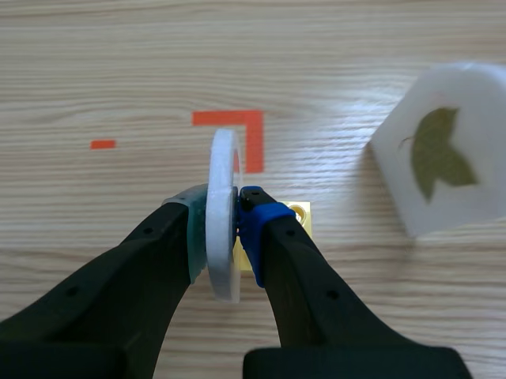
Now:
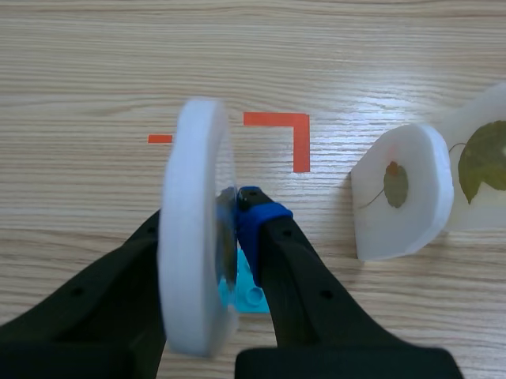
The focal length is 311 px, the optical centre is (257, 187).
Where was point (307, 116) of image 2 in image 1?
[261, 112]
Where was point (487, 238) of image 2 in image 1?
[463, 236]
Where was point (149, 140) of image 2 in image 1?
[92, 147]
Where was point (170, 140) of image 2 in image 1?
[114, 146]
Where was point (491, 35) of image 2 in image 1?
[458, 18]
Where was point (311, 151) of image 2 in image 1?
[266, 149]
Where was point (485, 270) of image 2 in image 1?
[462, 272]
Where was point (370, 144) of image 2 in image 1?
[329, 140]
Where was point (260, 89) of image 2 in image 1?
[210, 87]
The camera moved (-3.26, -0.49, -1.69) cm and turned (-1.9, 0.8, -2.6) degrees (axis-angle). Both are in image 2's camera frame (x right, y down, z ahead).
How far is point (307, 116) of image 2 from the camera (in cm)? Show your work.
Match in image 1: (261, 112)
Lens distortion: small
With the camera's turn undone = (261, 112) rotated by (1.9, -0.8, 2.6) degrees = (260, 101)
Parallax in x = 260 - 307 = -47 px
Pixels from centre = 260 - 257 = 3 px
Depth = (focal length * move right - pixels from centre * move ahead) / parallax = (311 * (-3.26) - 3 * (-1.69)) / (-47) = (-1013.86 - (-5.07)) / (-47) = -1008.79 / (-47) = 21.5 cm
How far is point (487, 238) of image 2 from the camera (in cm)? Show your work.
Match in image 1: (463, 236)
Lens distortion: small
With the camera's turn undone = (463, 236) rotated by (1.9, -0.8, 2.6) degrees = (454, 234)
Parallax in x = 454 - 487 = -33 px
Pixels from centre = 454 - 257 = 197 px
Depth = (focal length * move right - pixels from centre * move ahead) / parallax = (311 * (-3.26) - 197 * (-1.69)) / (-33) = (-1013.86 - (-332.93)) / (-33) = -680.93 / (-33) = 20.6 cm
